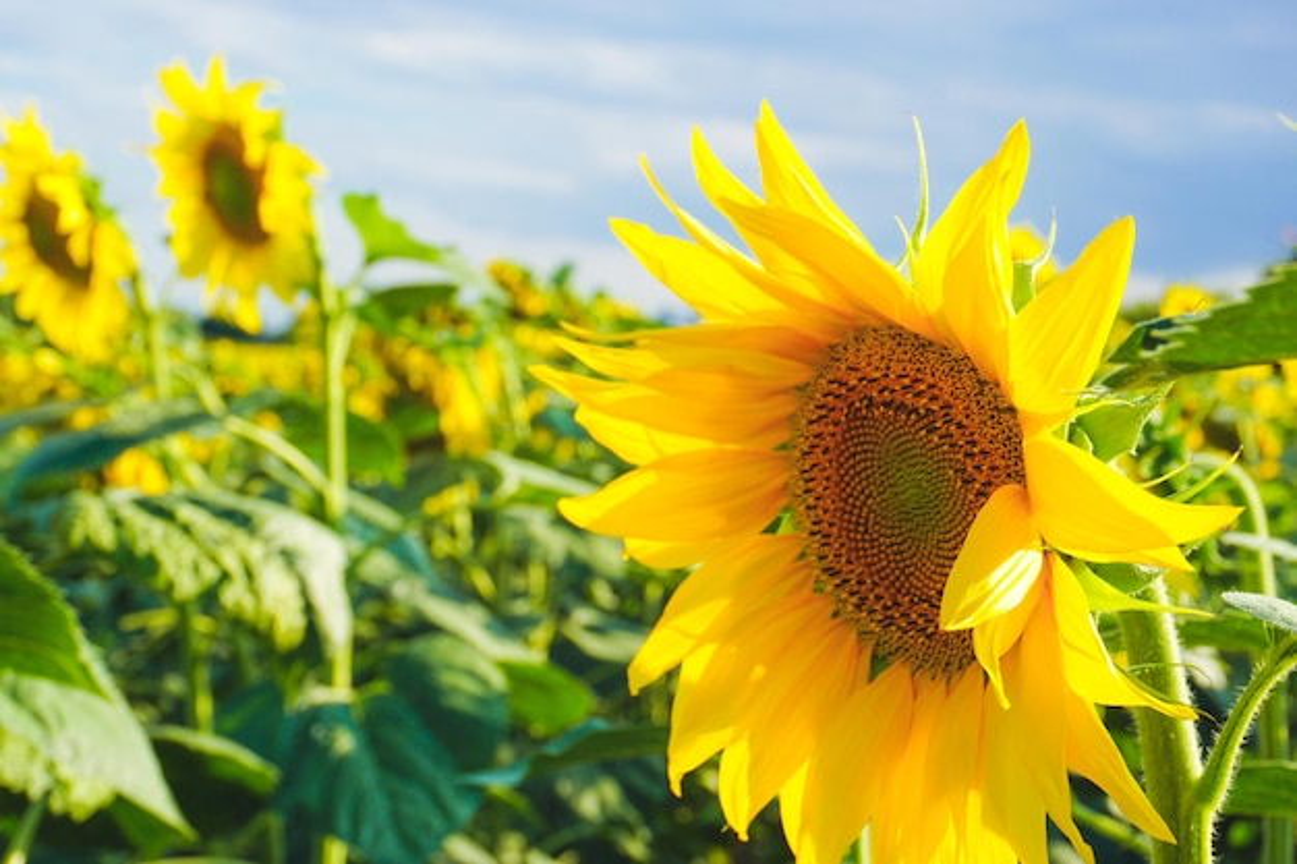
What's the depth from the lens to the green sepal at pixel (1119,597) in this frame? 72.6 cm
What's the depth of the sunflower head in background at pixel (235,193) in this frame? 177.2 cm
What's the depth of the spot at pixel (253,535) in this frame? 137.3 cm
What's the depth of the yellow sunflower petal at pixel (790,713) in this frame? 87.0 cm
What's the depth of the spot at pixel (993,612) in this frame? 73.5 cm
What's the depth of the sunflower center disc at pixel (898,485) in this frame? 86.1 cm
